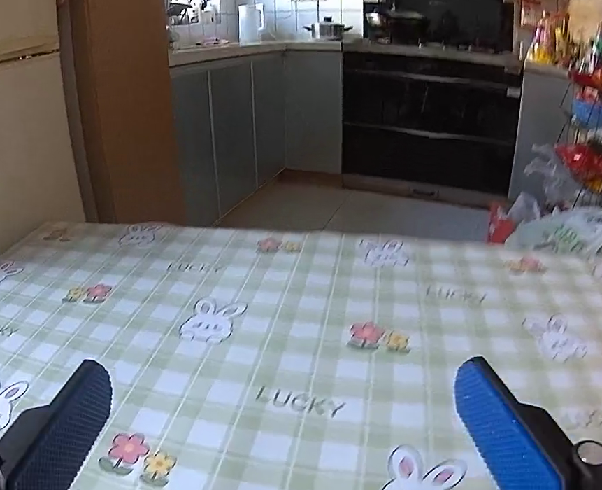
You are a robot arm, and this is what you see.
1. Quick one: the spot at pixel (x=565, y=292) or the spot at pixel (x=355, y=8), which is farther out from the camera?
For the spot at pixel (x=355, y=8) versus the spot at pixel (x=565, y=292), the deeper object is the spot at pixel (x=355, y=8).
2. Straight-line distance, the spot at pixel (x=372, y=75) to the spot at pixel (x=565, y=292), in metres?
A straight line from the spot at pixel (x=372, y=75) to the spot at pixel (x=565, y=292) would be 1.69 m long.
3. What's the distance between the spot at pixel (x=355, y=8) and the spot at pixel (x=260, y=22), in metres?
From the spot at pixel (x=355, y=8) to the spot at pixel (x=260, y=22) it is 0.60 m.
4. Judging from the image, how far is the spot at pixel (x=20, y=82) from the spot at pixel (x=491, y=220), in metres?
Taking depth into account, the spot at pixel (x=20, y=82) and the spot at pixel (x=491, y=220) are 1.65 m apart.
